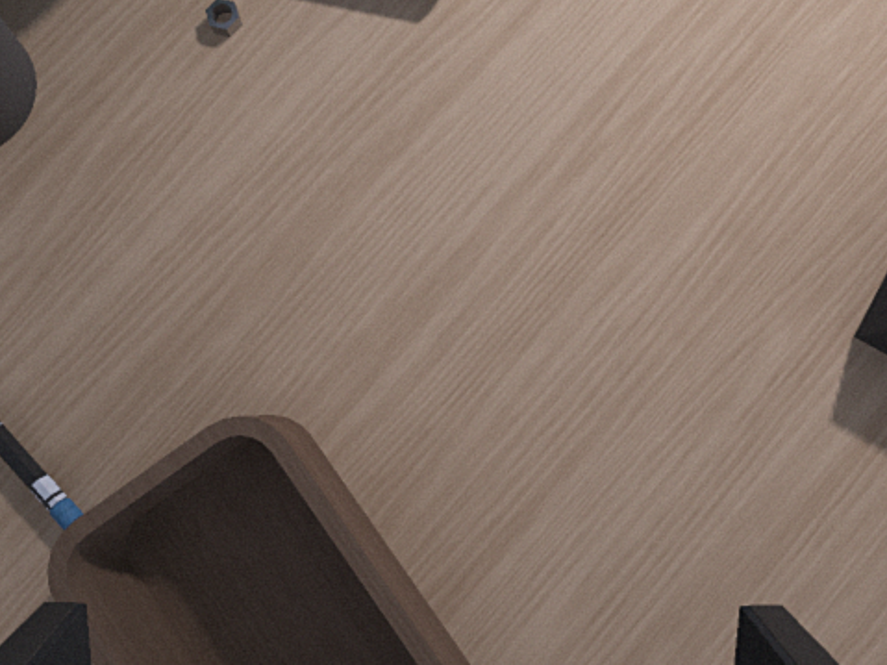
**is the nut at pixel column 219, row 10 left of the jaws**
yes

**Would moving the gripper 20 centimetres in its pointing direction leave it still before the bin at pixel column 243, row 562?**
no

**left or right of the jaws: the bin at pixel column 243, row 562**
left

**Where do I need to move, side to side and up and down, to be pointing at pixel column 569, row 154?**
right 6.5 centimetres, up 9.0 centimetres

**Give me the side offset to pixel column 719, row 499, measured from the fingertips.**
right 12.2 centimetres

